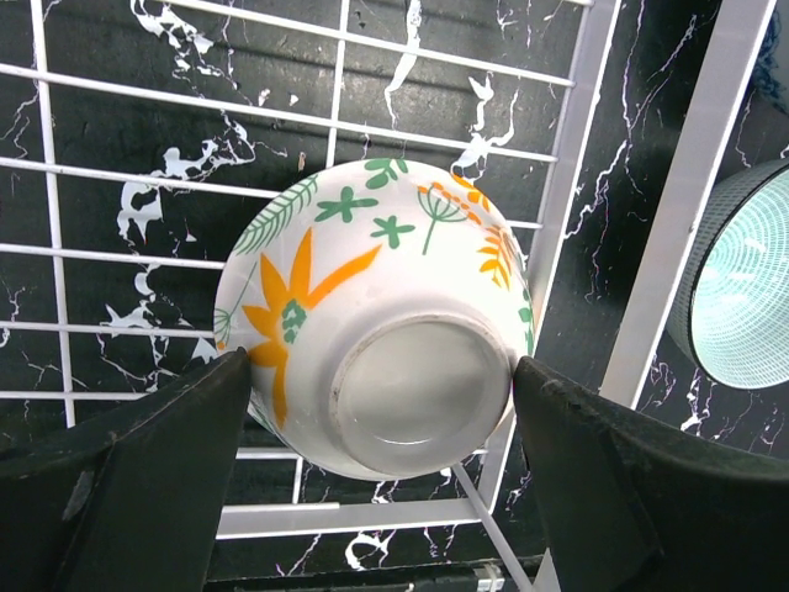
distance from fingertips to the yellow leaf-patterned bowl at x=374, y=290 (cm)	4
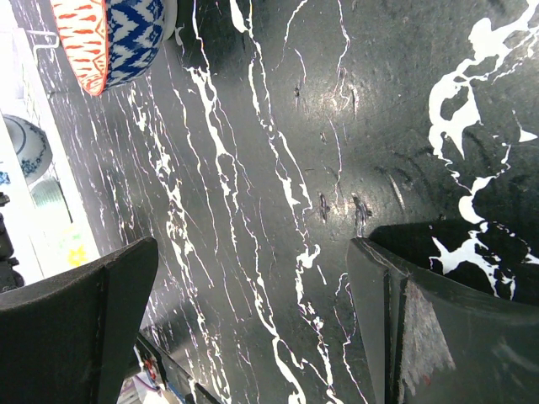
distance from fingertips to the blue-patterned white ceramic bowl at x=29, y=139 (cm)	45
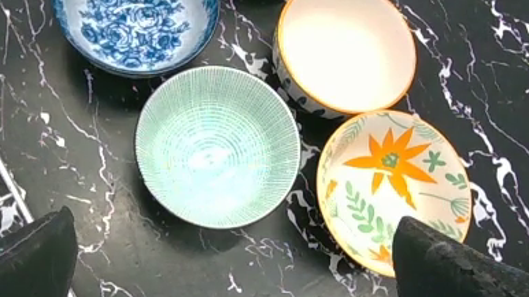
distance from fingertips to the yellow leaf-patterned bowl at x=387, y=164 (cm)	30
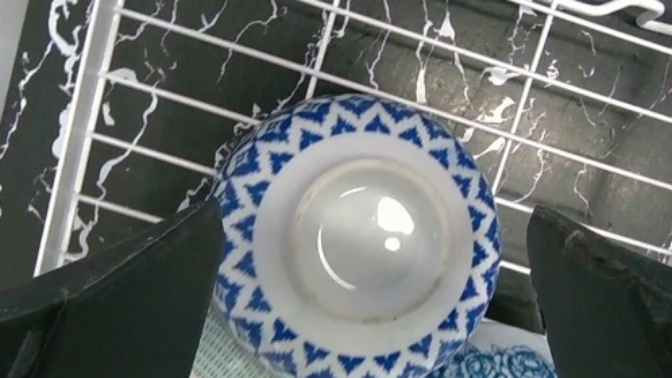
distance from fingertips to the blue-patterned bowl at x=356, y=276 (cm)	2
